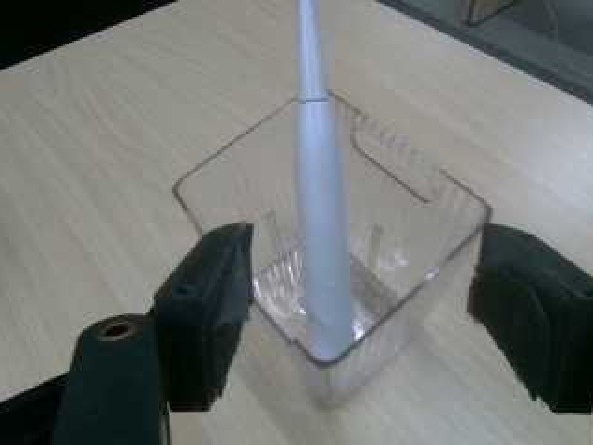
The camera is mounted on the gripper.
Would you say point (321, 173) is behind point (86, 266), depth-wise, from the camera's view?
No.
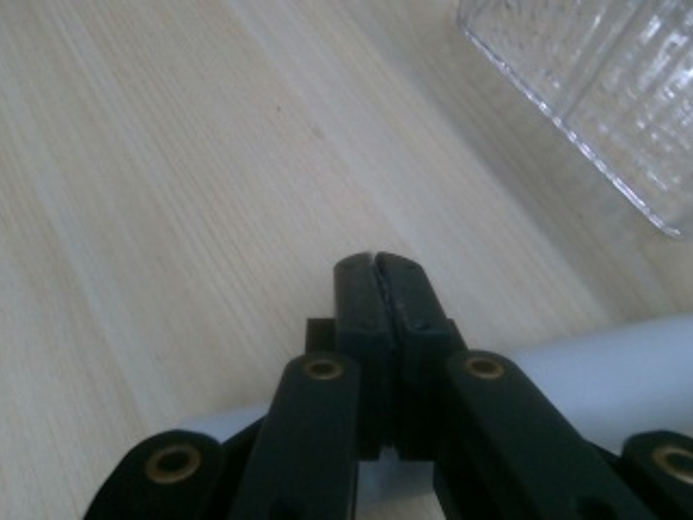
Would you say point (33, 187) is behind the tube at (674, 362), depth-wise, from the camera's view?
Yes.
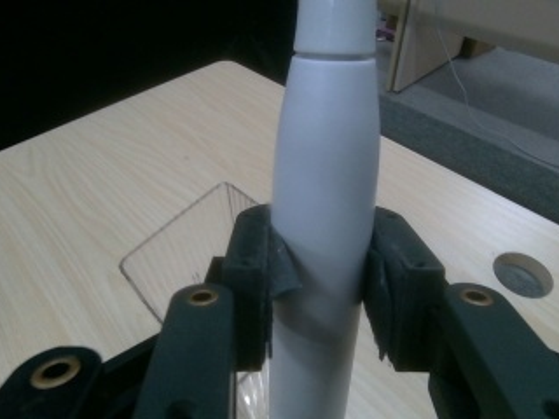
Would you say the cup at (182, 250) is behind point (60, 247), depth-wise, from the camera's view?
No.
